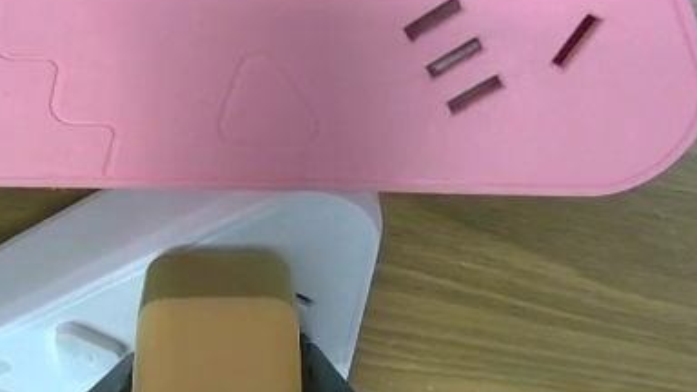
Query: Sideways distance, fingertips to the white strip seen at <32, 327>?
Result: Best guess: 4.0 cm to the left.
